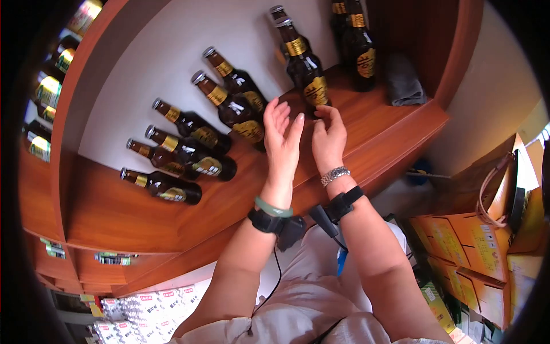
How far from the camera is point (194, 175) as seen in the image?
1.736 feet

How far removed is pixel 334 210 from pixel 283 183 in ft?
0.338

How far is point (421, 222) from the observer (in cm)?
52.4

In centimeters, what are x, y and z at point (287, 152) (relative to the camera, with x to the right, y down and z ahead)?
(-0.1, -4.6, 28.7)

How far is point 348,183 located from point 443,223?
1.168 ft

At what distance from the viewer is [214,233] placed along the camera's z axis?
1.486 ft

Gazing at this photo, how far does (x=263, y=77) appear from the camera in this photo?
410 millimetres

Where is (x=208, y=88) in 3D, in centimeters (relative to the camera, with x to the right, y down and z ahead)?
(-13.2, -15.2, 24.3)

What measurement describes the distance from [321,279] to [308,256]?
93 millimetres

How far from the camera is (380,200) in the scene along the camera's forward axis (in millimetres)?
1029

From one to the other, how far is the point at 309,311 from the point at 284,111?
0.401 metres

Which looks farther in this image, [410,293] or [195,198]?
[195,198]

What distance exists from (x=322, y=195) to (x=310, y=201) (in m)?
0.031

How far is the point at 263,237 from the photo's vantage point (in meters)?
0.306

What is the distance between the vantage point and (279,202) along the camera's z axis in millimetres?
309

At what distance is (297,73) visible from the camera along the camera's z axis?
0.286m

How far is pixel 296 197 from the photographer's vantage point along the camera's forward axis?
1.305ft

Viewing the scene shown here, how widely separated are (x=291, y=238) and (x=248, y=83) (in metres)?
0.339

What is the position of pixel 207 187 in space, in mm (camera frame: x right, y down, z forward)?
(-243, 22, 496)
